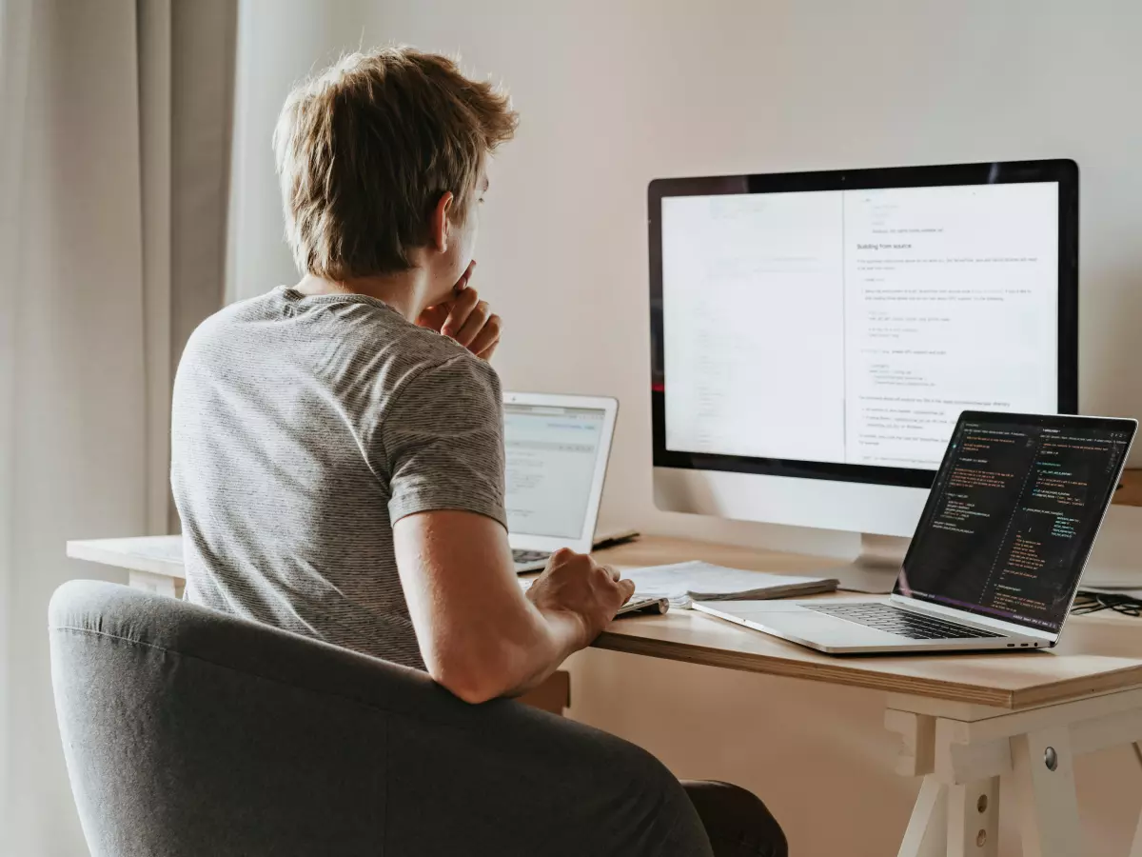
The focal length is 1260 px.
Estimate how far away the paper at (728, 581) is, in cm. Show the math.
Opposite edges: (634, 597), (831, 579)
Real span ≈ 23.5 cm
Apparent span = √((831 - 634)² + (597 - 579)²) = 198 px
Distance = focal length × real span / apparent span = 1260 × 23.5 / 198 = 149.5 cm
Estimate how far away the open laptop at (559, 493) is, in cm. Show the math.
Opposite edges: (537, 394), (537, 570)
Real span ≈ 25.3 cm
Apparent span = 570 - 394 = 176 px
Distance = focal length × real span / apparent span = 1260 × 25.3 / 176 = 181.1 cm
